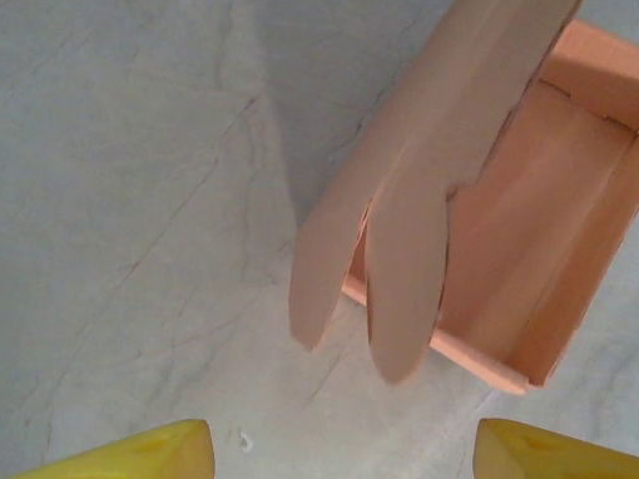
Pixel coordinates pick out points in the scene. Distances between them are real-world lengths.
distance the spot at (326, 59) to the spot at (287, 158) ... 2.3 inches
the spot at (144, 344) z distance from camera ... 8.5 inches
depth order the spot at (632, 139) vs the spot at (188, 345) - farther ... the spot at (632, 139)
distance from the spot at (177, 137) to the spot at (632, 139) ... 9.1 inches
viewer distance to the spot at (357, 47) ... 10.3 inches
the spot at (177, 137) z distance from camera ... 9.2 inches
